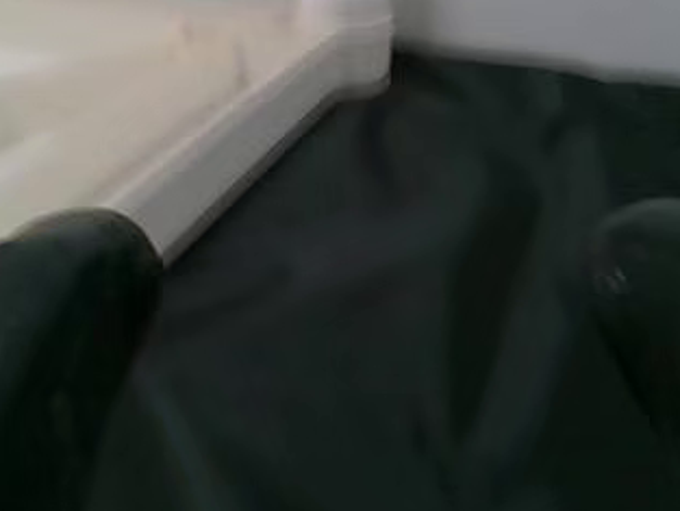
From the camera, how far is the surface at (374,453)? 26.8 cm
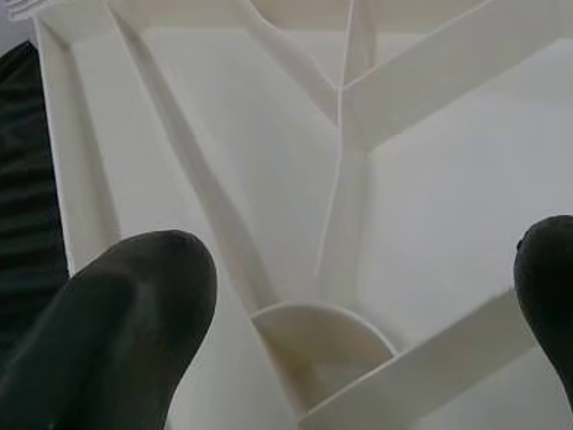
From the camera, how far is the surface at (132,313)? 7.2 cm
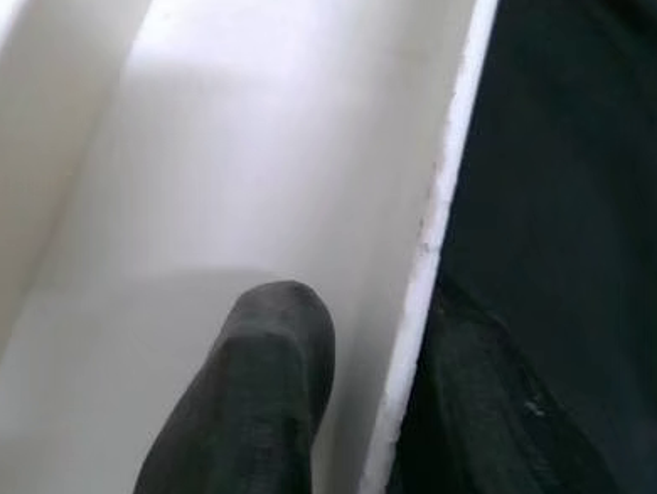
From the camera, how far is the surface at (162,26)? 16.3 cm
